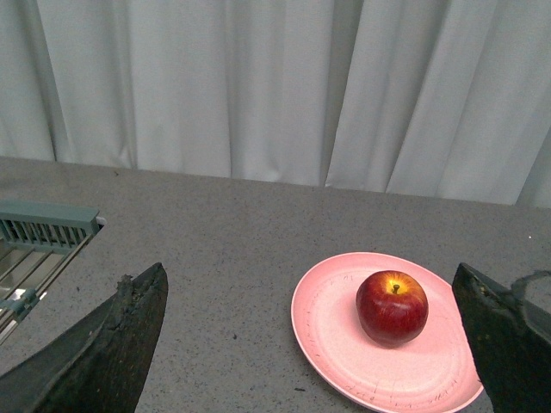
<question>Which side edge of the image is the apple close to, right or left? Return JSON.</question>
<answer>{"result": "right"}</answer>
<question>Hand placement for shoving the apple away from the gripper: right or left side of it, from the camera's view? Return JSON.</question>
<answer>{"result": "left"}</answer>
